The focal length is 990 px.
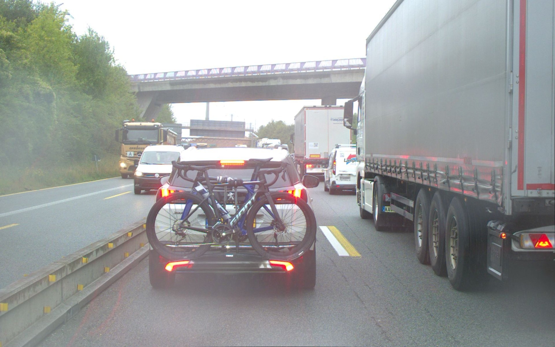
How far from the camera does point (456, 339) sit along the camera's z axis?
26.7 ft

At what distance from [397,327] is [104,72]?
240 feet

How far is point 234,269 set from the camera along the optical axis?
9.49 metres

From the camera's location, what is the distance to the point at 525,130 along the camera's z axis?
25.8 feet

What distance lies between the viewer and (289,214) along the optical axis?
10.1 meters

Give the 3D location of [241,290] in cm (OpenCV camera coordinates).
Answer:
(-32, 114, 945)

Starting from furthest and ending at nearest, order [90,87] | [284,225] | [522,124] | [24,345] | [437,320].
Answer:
1. [90,87]
2. [284,225]
3. [437,320]
4. [522,124]
5. [24,345]

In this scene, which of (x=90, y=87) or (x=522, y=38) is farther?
(x=90, y=87)

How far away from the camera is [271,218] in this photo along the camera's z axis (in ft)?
32.7

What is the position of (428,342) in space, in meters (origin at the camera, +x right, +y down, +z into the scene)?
(1.25, 1.41, 8.11)

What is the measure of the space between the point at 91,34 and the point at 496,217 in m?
74.1

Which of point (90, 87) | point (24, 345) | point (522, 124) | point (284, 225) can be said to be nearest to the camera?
point (24, 345)

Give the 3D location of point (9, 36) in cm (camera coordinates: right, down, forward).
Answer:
(-1425, -708, 5305)

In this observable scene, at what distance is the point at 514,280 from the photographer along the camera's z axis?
26.1ft

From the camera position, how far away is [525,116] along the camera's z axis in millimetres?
7879

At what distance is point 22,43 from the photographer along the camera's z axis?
176 ft

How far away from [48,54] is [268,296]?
5895 centimetres

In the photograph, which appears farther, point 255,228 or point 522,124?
point 255,228

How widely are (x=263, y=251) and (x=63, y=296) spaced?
7.12 feet

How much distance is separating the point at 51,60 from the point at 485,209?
60.4 m

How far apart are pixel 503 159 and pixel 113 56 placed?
242 feet

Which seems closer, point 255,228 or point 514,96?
point 514,96

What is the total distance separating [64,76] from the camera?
62529 mm
